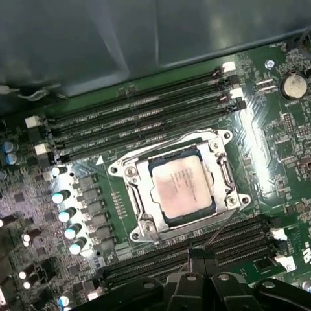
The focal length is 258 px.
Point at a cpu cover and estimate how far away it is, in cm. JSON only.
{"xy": [220, 169], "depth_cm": 20.5}
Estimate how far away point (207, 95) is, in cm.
20.6
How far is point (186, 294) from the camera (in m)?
0.093
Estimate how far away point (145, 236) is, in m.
0.205
